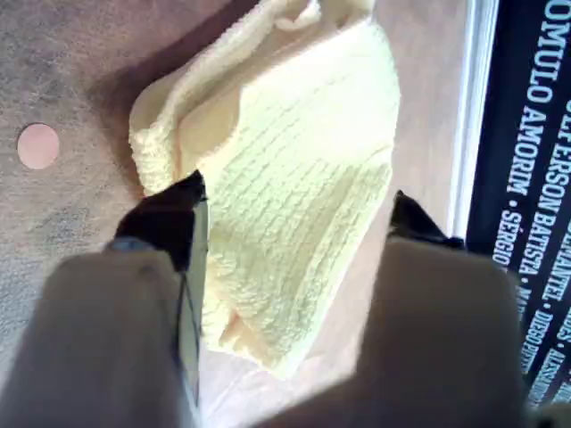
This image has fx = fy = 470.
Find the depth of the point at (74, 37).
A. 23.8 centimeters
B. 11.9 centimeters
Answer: B
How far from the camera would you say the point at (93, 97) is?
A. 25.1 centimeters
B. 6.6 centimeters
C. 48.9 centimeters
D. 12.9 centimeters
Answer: D
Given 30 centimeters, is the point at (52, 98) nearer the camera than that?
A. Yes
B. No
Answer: A
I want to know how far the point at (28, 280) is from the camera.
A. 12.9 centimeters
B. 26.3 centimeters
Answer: A
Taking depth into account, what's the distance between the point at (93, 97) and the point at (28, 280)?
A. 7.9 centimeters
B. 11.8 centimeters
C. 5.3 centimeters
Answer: C
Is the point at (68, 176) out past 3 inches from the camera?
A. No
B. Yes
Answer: B
